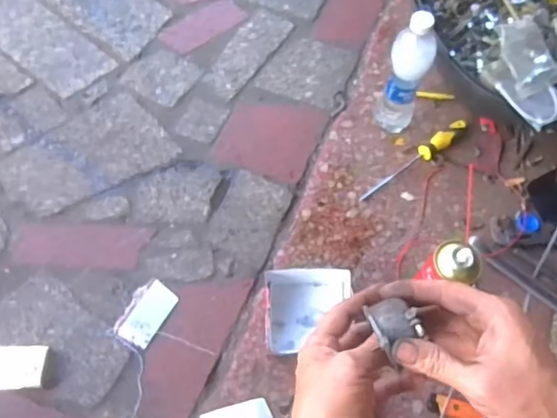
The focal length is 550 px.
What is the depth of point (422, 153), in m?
0.892
